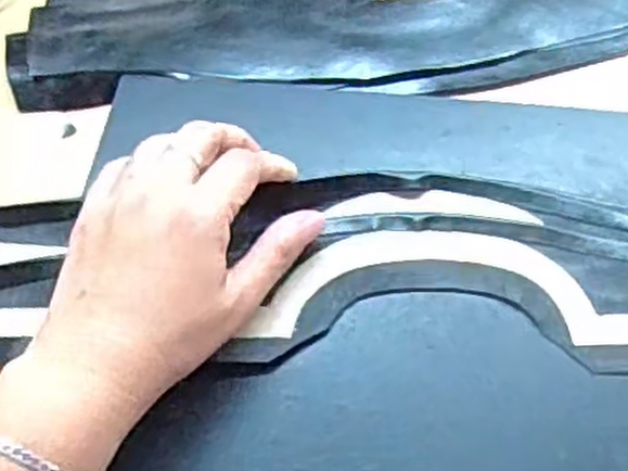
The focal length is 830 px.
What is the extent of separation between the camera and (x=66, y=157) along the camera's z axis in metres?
0.49

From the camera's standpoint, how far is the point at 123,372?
1.129 feet

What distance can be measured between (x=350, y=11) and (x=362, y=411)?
0.25 meters

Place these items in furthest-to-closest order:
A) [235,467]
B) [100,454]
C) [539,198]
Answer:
[539,198] → [235,467] → [100,454]

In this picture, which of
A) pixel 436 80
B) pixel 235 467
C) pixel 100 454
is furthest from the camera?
pixel 436 80

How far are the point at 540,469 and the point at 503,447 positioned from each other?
0.060 feet

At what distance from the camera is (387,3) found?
0.50 m

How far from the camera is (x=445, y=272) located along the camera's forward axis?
15.91 inches

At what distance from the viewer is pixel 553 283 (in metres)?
0.39

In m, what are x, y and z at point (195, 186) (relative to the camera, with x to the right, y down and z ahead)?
(-0.050, -0.022, 0.372)

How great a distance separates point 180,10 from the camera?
0.51m

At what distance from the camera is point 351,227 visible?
1.344ft

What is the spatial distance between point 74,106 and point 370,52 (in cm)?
17.2

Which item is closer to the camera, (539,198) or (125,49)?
(539,198)

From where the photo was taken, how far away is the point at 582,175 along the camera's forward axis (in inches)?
16.51

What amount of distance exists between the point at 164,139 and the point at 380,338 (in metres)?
0.14

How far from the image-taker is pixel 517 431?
0.37 metres

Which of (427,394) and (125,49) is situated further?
(125,49)

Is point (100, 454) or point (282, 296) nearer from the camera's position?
point (100, 454)

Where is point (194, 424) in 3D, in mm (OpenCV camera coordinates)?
(-51, 83, 384)

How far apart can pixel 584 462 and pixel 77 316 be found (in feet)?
0.73

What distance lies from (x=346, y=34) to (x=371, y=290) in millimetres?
171

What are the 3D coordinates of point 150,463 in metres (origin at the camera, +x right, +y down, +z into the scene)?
(-0.068, 0.097, 0.378)
